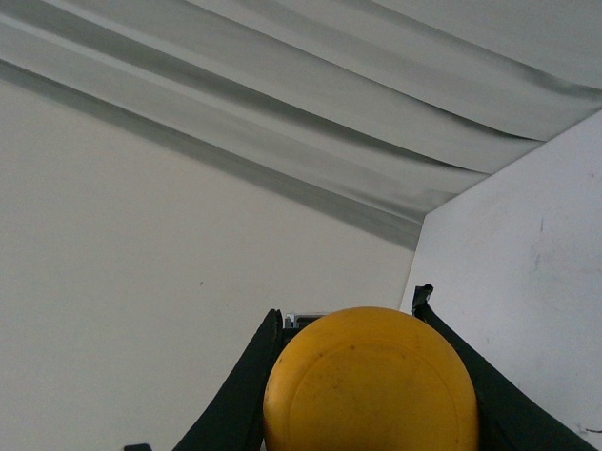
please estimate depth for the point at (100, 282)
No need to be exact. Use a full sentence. The z-distance from the camera to the point at (100, 282) is 0.74 metres.
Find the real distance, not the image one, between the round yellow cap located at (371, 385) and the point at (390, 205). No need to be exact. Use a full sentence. The 3D distance between the round yellow cap located at (371, 385) and the point at (390, 205) comes to 0.83 metres.
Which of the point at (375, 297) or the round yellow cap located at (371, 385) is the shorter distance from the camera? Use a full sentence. Between the point at (375, 297) and the round yellow cap located at (371, 385), the one that comes first in depth is the round yellow cap located at (371, 385).
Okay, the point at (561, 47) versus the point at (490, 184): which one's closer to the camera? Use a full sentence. Of the point at (561, 47) and the point at (490, 184), nearest the camera position is the point at (561, 47).
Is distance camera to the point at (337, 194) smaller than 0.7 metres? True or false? false
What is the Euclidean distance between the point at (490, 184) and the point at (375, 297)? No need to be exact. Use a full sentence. The estimated distance from the point at (375, 297) to the point at (490, 184) is 0.33 metres.
